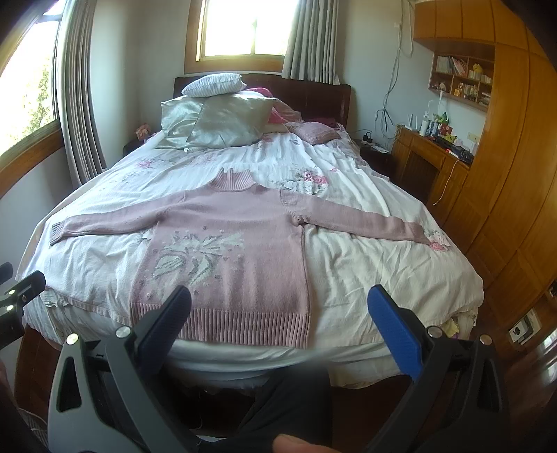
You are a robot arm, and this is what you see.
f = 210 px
[request] Depth of the spot at (x=133, y=91) from the viewer? In metres, please. Format: JSON
[reply] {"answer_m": 1.610}
[request] What's the depth to the spot at (x=430, y=181)? In metres, please. Format: JSON
[reply] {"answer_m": 2.113}
[request] What's the depth of the spot at (x=357, y=107) in this frame? In metres, please. Format: JSON
[reply] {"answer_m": 2.015}
[request] Range to the spot at (x=279, y=161)? In metres, please. Format: JSON
[reply] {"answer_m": 1.033}
[request] i need the depth for the spot at (x=193, y=129)
In metres, please. Format: JSON
[reply] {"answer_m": 1.110}
[request] does the spot at (x=278, y=278) sit further than 0.2 m away from the lens
Format: JSON
[reply] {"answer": true}
[request] If you stretched a string from the spot at (x=133, y=91) straight to the spot at (x=193, y=129), how long would it be? In metres, please. Format: JSON
[reply] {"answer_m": 1.546}
